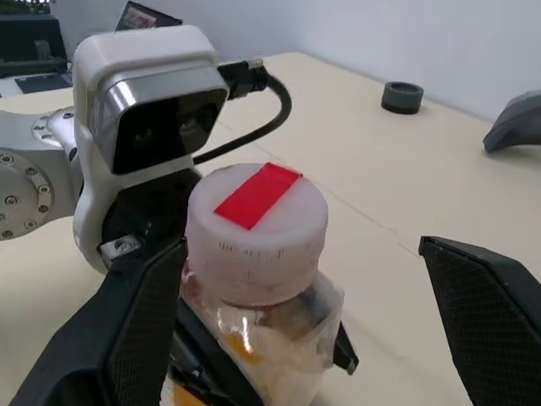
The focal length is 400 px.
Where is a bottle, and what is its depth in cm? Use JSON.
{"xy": [252, 284], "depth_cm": 11.1}
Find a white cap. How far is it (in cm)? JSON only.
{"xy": [261, 266], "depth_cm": 10.7}
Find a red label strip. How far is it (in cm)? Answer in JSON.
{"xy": [256, 195], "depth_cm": 11.7}
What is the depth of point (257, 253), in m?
0.105
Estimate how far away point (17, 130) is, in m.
0.204
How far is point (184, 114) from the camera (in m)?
0.139
